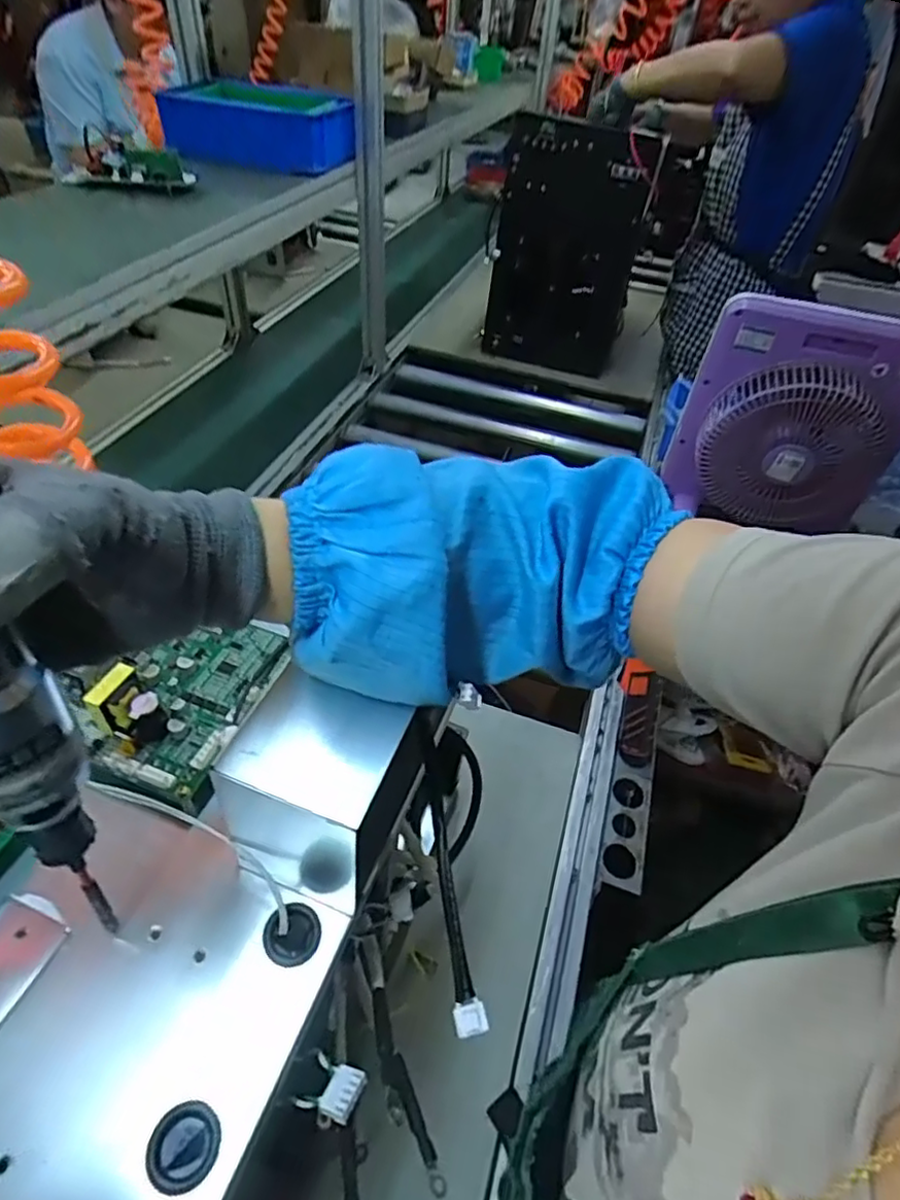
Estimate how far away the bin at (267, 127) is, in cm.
106.6
